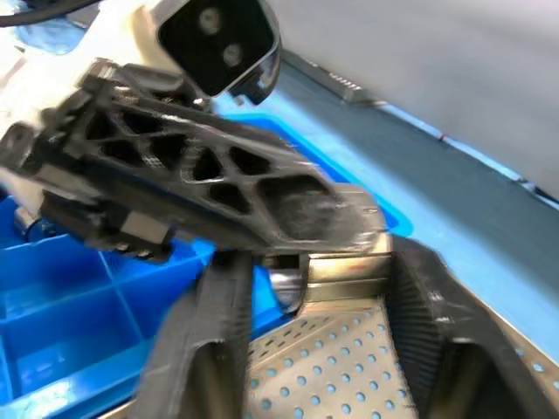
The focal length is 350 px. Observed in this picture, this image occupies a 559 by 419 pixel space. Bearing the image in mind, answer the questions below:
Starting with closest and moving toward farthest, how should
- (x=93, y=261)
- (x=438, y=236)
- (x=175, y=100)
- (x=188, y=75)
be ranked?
(x=175, y=100)
(x=188, y=75)
(x=93, y=261)
(x=438, y=236)

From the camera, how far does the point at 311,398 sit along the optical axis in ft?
0.720

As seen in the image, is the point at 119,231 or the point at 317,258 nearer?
the point at 317,258

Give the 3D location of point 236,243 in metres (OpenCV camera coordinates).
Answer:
(-0.009, 0.007, 0.080)

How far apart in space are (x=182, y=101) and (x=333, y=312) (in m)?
0.076

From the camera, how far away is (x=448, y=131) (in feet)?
2.180

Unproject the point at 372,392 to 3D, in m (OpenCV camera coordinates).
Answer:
(0.065, 0.122, 0.232)

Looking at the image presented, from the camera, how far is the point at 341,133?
1.901 feet

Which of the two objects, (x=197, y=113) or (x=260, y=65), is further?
(x=260, y=65)

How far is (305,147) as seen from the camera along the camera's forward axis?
15.35 inches

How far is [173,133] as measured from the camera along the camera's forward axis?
79 mm

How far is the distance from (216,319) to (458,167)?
24.69 inches

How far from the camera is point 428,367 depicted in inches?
2.49

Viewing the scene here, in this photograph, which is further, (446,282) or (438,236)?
(438,236)

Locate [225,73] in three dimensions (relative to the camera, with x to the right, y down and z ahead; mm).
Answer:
(-19, -53, 133)

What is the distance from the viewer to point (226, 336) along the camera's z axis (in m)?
0.060

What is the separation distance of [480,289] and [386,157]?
0.261m

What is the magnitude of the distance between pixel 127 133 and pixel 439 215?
0.436 m

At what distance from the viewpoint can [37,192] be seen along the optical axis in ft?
0.338

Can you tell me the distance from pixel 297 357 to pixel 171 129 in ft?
0.668

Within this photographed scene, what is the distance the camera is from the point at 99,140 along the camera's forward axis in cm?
8.1

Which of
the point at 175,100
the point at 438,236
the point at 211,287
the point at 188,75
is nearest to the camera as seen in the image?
the point at 211,287

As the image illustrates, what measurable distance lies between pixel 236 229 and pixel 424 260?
0.139 feet
